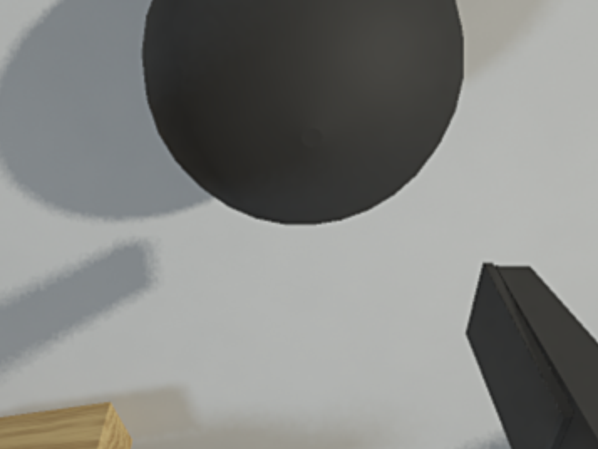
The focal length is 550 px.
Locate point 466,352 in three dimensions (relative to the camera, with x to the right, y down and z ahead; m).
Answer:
(0.067, 0.051, 0.221)

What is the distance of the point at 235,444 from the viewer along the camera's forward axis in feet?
0.818

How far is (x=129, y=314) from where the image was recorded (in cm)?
20.1

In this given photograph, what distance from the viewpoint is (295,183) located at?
0.323 feet

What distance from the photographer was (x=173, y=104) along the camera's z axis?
0.099m

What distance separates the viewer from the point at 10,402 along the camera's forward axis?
0.227 metres

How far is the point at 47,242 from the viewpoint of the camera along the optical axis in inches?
7.15

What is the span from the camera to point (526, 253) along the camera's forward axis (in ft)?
0.637

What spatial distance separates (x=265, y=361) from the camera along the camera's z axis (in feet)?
0.718

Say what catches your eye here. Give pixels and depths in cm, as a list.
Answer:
- ball [304, 69]: 8.7 cm
